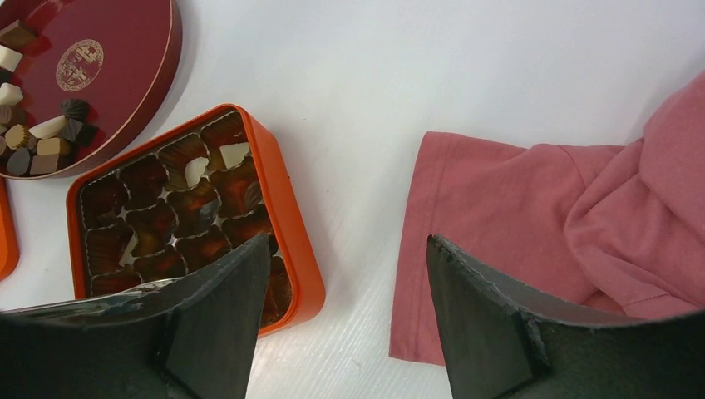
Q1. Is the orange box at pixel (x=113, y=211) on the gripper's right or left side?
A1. left

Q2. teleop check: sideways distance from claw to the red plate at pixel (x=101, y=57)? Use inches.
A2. 11.6 inches left

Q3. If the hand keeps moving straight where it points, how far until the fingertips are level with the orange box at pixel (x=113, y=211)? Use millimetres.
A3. 116 millimetres

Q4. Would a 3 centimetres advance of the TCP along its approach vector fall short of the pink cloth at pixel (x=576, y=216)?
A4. yes

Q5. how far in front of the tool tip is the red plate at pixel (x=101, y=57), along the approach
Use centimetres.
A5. 31.9 centimetres

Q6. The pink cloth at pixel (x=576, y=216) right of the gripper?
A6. yes

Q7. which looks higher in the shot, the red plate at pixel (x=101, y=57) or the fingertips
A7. the red plate at pixel (x=101, y=57)

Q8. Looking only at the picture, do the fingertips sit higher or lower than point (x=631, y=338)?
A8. higher

